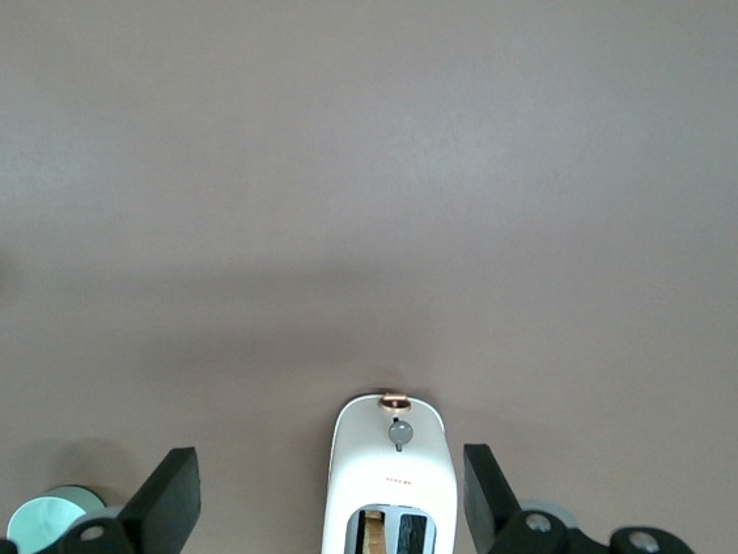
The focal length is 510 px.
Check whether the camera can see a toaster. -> Yes.
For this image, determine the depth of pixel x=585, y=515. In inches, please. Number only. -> 26.2
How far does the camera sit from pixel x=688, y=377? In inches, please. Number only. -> 24.9
